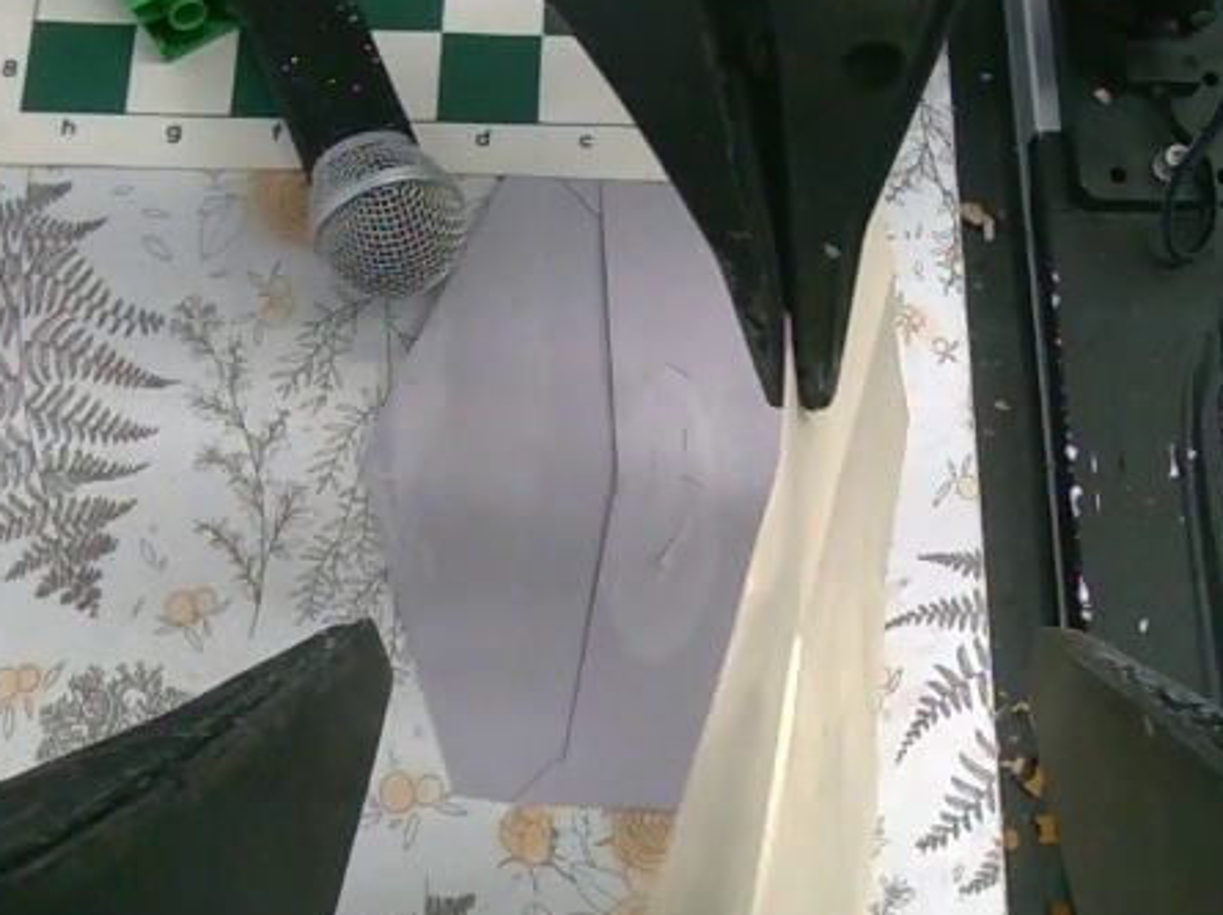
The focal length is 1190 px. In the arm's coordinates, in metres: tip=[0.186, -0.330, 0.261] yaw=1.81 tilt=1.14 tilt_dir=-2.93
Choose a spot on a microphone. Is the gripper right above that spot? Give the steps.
Microphone: pixel (388, 199)
Spot straight below the gripper: (672, 761)
Offset right in the image ≈ -0.091 m
Offset up in the image ≈ 0.169 m
Image right, in the arm's axes = (cos(yaw), sin(yaw)) = (cos(1.81), sin(1.81)) = (-0.237, 0.972)
Image up, in the arm's axes = (-sin(yaw), cos(yaw)) = (-0.972, -0.237)
Move = offset right · image right + offset up · image up = -0.091 · (-0.237, 0.972) + 0.169 · (-0.972, -0.237) = (-0.143, -0.129) m
Target = tip + move = (0.186, -0.330) + (-0.143, -0.129) = (0.043, -0.459) m
Length of the move = √((-0.143)² + (-0.129)²) = 0.193 m
Lined up (within 0.02 m)? 0.193 ≥ 0.02, so no
